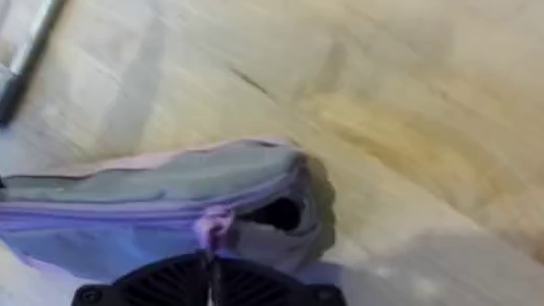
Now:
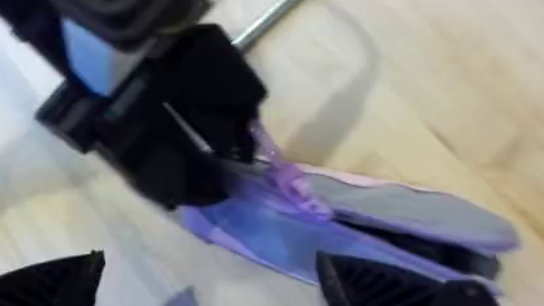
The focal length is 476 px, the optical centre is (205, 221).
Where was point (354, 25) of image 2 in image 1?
out of view
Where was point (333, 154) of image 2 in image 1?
[143, 135]
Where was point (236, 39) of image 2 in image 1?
[25, 46]
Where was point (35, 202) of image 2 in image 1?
out of view
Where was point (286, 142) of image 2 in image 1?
[95, 138]
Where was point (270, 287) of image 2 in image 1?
hidden
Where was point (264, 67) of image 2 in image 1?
[60, 64]
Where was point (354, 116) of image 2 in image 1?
[154, 86]
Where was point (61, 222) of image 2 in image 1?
out of view
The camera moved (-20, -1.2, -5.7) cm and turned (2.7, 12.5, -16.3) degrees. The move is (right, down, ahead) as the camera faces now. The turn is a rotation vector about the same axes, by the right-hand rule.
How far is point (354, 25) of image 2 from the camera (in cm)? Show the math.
Same point in image 1: out of view, so can't triangulate
Depth by eye ≈ 39.2 cm
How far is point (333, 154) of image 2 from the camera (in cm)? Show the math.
Same point in image 1: (143, 135)
Lens distortion: small
Corrected for the turn = (143, 135) rotated by (-2.7, -12.5, 16.3) degrees = (60, 125)
Disparity in x = 60 − 333 = -273 px
Pixels from centre = 60 − 205 = -145 px
Depth = (focal length × move right − pixels from centre × move ahead) / disparity = (476 × (-20) − (-145) × (-5.7)) / (-273) = (-9520 − 826.5) / (-273) = -10346.5 / (-273) = 37.9 cm
